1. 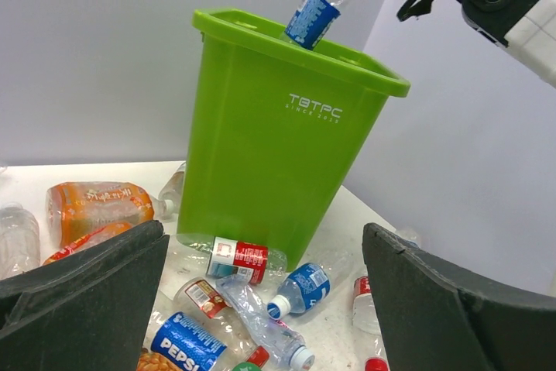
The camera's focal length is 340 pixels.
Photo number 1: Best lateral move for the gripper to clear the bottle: right.
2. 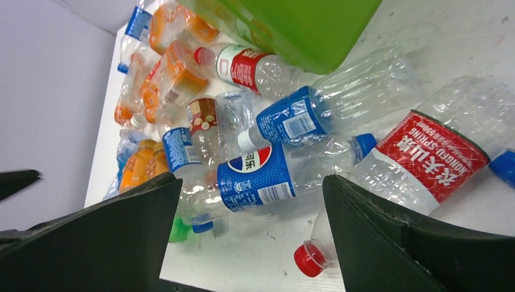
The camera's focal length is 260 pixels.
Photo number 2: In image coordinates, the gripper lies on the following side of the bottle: left.
